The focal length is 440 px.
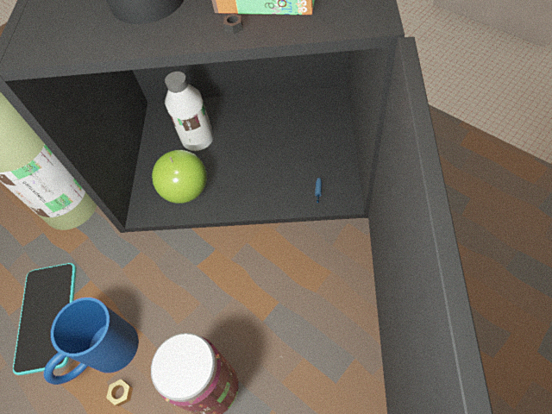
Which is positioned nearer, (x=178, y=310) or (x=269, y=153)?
(x=178, y=310)

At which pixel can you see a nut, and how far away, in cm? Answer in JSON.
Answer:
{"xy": [233, 23], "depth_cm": 39.9}

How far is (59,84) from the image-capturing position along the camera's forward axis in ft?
1.693

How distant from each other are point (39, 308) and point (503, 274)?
636 mm

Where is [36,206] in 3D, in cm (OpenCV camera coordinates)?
(-34.2, -0.1, 63.5)

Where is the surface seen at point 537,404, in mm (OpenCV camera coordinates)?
(300, 226, 510)

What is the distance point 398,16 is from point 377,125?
4.69 inches

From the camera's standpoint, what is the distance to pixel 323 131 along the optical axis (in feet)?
2.399

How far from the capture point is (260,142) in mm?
732

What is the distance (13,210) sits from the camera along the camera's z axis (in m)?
0.724

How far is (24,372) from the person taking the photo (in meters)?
0.578

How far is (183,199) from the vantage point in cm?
64.9

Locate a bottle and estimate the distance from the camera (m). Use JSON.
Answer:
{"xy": [188, 112], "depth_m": 0.662}

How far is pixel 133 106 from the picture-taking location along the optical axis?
2.410ft

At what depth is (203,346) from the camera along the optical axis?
1.467 ft

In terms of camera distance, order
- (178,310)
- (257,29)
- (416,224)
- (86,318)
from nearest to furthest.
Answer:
(416,224) → (257,29) → (86,318) → (178,310)

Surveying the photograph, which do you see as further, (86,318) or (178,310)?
(178,310)

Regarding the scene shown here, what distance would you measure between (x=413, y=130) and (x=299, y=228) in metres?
0.343

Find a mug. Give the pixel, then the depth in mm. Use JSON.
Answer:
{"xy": [84, 333], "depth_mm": 577}

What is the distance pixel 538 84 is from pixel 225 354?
182.8 cm
